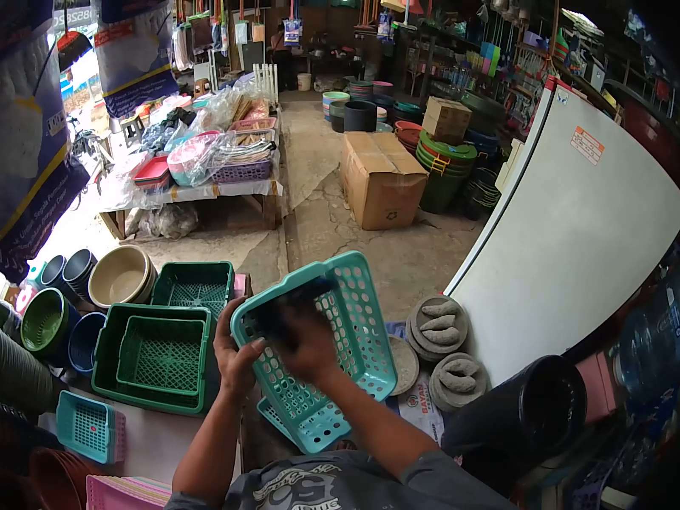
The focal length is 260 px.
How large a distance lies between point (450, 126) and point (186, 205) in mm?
2076

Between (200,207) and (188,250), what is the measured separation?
0.34m

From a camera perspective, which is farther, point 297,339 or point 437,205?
point 437,205

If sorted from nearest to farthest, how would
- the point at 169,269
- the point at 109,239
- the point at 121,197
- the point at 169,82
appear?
the point at 169,82 → the point at 169,269 → the point at 121,197 → the point at 109,239

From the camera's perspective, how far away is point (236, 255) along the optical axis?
1.74 meters

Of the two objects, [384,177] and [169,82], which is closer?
[169,82]

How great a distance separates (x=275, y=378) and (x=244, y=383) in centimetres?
12.9

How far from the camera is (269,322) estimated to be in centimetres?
39.4

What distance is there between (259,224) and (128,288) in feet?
3.88

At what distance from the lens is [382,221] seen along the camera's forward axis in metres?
1.94

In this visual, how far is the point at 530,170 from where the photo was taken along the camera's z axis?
602mm

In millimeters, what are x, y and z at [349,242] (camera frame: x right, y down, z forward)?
(73, -94, 1923)

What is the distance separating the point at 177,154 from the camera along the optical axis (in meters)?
1.33

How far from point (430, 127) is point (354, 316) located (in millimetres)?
1859

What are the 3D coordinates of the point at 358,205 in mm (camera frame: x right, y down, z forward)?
(142, -364, 1906)

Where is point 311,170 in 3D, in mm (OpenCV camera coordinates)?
(-270, -834, 2479)

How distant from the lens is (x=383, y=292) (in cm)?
167.9

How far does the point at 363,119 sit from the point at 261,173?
1116 millimetres

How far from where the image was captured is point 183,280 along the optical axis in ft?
3.25

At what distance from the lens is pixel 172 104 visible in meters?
2.03

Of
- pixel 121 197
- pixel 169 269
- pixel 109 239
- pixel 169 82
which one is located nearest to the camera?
pixel 169 82

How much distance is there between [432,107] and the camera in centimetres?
168.1

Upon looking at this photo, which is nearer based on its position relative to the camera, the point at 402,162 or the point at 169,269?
the point at 169,269
